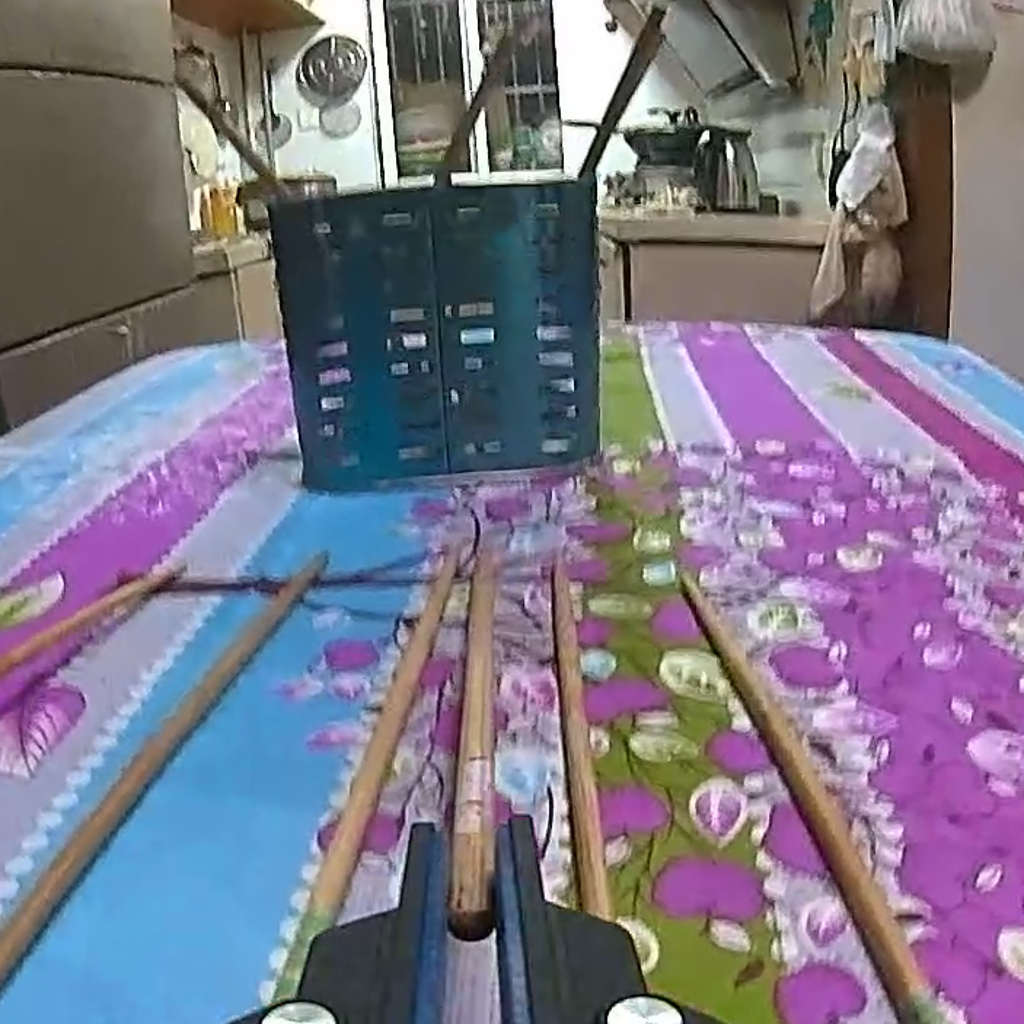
The object at (436, 331): how wide, in inches? Digits only. -> 5.6
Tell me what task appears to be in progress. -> The gripper seems to be picking up chopsticks, probably to put them in the teal container.
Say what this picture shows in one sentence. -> A gripper is positioned around one of several wooden chopsticks on a brightly patterned table, with a teal slotted container and a kitchen behind.
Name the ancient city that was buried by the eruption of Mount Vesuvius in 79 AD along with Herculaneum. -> Pompeii was buried along with Herculaneum.
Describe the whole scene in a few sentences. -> A gripper reaches over a table covered with a colorful striped and floral cloth, where several wooden chopsticks are laid out. A dark teal container with slots in its sides stands further back, with a few sticks poking out of the top. Behind the table is a kitchen with a counter, a kettle, a window and utensils hanging on the wall.
